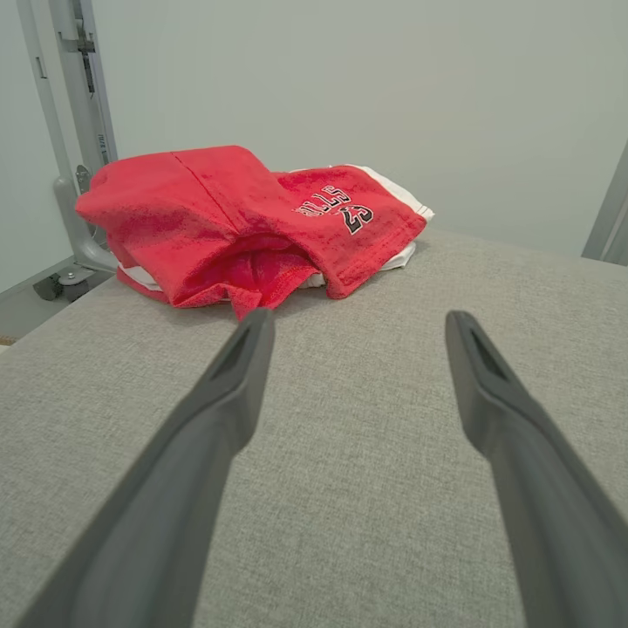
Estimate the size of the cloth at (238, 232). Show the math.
Real size ≈ 26.9 cm
Edges: (77, 206), (406, 259)
Size in the image = √((406 − 77)² + (259 − 206)²) = 333 px
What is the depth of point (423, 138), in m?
0.738
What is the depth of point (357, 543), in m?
0.191
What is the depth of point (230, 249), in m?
0.312
